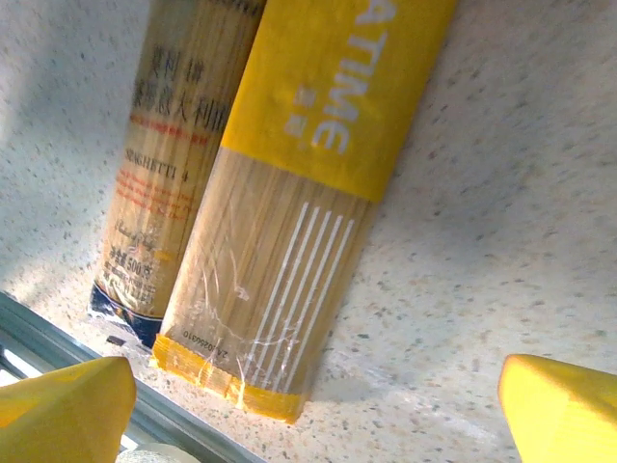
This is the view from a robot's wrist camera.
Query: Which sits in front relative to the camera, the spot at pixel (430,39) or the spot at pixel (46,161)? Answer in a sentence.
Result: That would be the spot at pixel (430,39).
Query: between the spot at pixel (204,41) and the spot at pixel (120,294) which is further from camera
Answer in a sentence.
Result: The spot at pixel (120,294) is deeper.
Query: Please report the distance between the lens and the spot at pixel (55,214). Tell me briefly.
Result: Looks like 27.0 cm.
